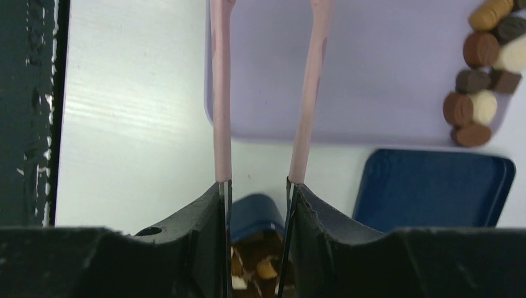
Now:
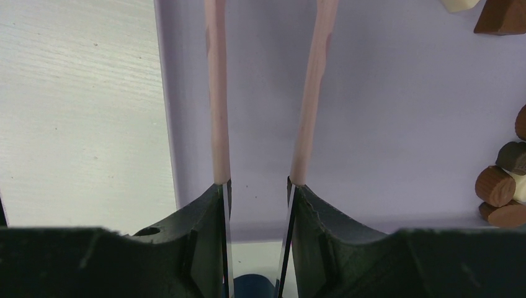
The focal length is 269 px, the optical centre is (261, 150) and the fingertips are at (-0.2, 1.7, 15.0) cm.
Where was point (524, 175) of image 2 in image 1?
[477, 94]
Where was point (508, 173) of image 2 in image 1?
[465, 93]
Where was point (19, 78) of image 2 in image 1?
out of view
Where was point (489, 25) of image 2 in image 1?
out of view
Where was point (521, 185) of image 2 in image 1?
[479, 104]
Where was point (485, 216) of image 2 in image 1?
[454, 138]
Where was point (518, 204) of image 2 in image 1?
[478, 125]
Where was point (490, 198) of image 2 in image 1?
[455, 119]
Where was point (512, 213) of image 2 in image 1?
[474, 133]
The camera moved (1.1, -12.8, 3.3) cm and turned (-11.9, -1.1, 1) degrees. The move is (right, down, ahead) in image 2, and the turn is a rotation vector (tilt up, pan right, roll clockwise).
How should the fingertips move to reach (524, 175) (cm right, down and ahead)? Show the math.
Match in image 1: (477, 94)
Lens distortion: small
Without the rotation = (477, 94) rotated by (11.9, 1.1, -1) degrees = (500, 26)
Shift in y = 26 - 175 = -149 px
Pixels from centre = 26 - 150 = -124 px
Depth = (focal length · move down - pixels from centre · move ahead) / shift = (269 · (-12.8) - (-124) · 3.3) / (-149) = (-3443.2 - (-409.2)) / (-149) = -3034 / (-149) = 20.4 cm
Right of the camera ≈ 20.1 cm
Down from the camera ≈ 1.9 cm
From the fingertips = (right, down, depth) - fingertips = (20.1, 1.9, 20.4) - (-0.2, 1.7, 15.0) = (20.3, 0.2, 5.4) cm
Between the fingers? no
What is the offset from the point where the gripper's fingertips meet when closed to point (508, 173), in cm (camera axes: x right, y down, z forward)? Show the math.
Match in image 1: (465, 93)
Lens distortion: small
Without the rotation = (465, 93) rotated by (11.9, 1.1, -1) degrees = (487, 25)
Shift in y = 25 - 173 = -148 px
Pixels from centre = 25 - 150 = -125 px
Depth = (focal length · move down - pixels from centre · move ahead) / shift = (269 · (-12.8) - (-125) · 3.3) / (-148) = (-3443.2 - (-412.5)) / (-148) = -3030.7 / (-148) = 20.5 cm
Right of the camera ≈ 19.0 cm
Down from the camera ≈ 1.8 cm
From the fingertips = (right, down, depth) - fingertips = (19.0, 1.8, 20.5) - (-0.2, 1.7, 15.0) = (19.2, 0.1, 5.5) cm
Between the fingers? no
